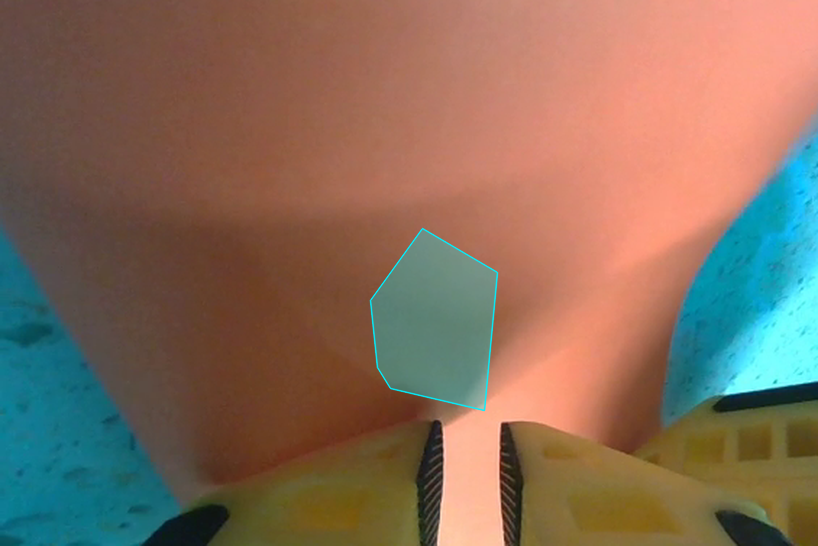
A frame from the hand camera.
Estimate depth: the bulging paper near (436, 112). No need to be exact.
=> around 3 inches
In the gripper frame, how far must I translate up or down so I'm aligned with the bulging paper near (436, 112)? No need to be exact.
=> up by 2 inches
